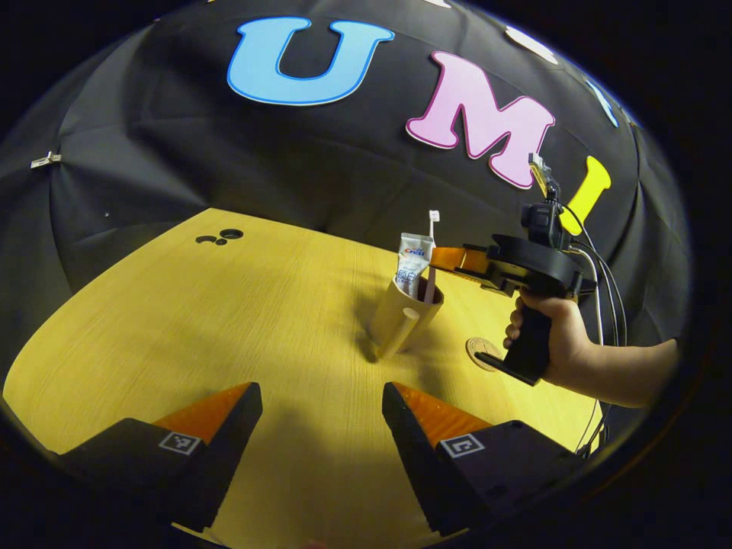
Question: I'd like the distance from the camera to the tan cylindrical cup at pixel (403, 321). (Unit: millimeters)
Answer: 266 millimeters

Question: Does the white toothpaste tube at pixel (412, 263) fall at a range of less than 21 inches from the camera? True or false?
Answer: true

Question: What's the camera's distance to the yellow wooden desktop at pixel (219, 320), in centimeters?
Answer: 26.8 centimeters

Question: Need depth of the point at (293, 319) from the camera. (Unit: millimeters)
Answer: 323 millimeters

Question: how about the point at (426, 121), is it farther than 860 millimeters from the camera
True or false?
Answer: false

